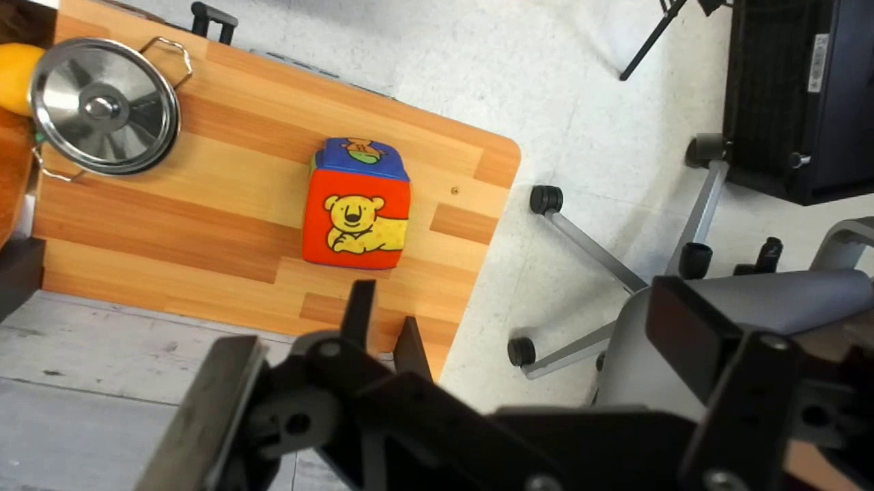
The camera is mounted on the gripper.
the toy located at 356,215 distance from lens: 41.3 cm
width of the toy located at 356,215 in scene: 8.2 cm
